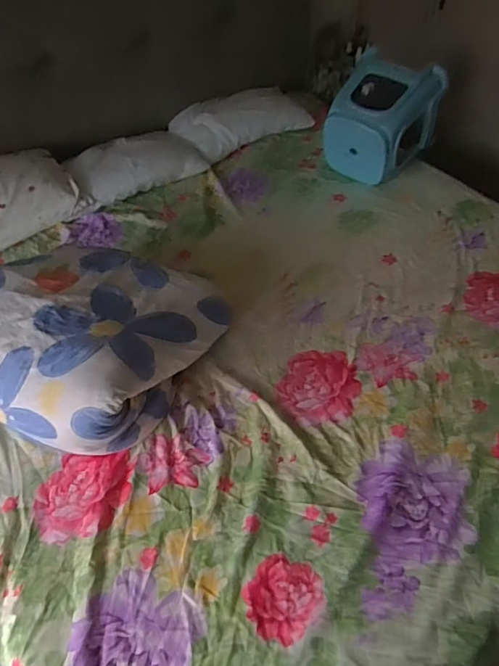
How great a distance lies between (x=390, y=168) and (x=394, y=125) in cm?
13.6

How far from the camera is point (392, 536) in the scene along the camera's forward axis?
0.91 meters

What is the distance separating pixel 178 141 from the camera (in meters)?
1.77

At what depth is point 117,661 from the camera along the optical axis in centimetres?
80.8

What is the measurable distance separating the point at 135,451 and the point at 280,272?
659 mm

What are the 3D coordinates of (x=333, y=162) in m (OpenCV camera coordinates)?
(0.296, -0.596, 1.672)

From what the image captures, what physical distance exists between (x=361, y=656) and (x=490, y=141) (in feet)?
6.56

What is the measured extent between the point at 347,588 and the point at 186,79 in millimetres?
1882

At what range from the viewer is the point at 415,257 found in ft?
4.63

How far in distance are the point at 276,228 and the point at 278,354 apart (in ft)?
1.73

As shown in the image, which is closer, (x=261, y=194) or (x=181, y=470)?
(x=181, y=470)

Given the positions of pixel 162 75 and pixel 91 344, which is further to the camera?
pixel 162 75

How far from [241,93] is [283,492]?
5.337 ft

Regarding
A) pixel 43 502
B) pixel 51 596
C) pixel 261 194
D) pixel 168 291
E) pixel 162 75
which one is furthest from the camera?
pixel 162 75

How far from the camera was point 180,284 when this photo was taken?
1.17 meters

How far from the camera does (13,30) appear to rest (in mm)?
1601

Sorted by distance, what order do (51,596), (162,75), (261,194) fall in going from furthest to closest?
(162,75) → (261,194) → (51,596)

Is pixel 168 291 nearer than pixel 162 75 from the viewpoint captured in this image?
Yes

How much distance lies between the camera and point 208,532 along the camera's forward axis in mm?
938

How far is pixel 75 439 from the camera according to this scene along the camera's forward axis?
0.94m

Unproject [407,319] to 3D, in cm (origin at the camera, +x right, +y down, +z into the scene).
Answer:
(41.9, -3.5, 125.9)

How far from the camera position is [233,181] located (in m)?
1.70

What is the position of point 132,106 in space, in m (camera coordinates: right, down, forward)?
(-0.475, -0.920, 1.935)
